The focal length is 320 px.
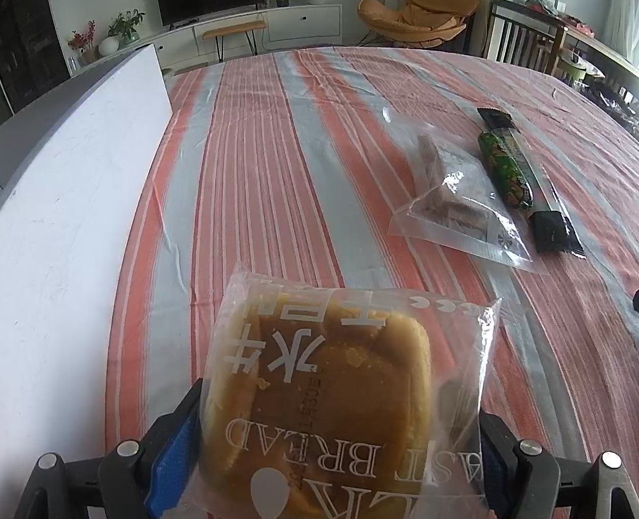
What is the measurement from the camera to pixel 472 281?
16.4 centimetres

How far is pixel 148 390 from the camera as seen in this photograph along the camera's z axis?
5.11 inches

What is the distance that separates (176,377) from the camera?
134 millimetres

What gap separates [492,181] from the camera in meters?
0.212

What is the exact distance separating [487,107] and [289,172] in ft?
0.911

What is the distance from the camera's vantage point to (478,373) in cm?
8.7

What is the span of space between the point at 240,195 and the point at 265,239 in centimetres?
4.9

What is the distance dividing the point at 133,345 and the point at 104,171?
113 millimetres

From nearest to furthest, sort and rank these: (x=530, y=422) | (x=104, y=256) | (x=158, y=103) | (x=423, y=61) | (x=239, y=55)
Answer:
(x=530, y=422), (x=104, y=256), (x=158, y=103), (x=423, y=61), (x=239, y=55)

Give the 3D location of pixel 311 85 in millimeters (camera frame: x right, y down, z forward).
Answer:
(-11, -213, 344)

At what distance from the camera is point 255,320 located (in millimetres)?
97

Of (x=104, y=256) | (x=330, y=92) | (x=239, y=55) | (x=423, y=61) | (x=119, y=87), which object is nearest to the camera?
(x=104, y=256)

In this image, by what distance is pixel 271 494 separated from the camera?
0.218ft

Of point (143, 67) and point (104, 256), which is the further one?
point (143, 67)

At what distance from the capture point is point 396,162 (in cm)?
23.4

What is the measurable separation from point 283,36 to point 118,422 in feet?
9.164

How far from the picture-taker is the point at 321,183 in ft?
0.716

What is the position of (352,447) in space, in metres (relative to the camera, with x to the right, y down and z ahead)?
(0.009, 0.049, 0.072)

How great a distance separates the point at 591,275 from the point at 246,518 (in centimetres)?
24.5

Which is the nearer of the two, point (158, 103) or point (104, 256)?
point (104, 256)

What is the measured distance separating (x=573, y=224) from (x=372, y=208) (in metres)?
0.171

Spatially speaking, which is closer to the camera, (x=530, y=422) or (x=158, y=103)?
(x=530, y=422)

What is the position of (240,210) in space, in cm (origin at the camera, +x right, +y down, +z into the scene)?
(-5.3, -3.3, 20.5)
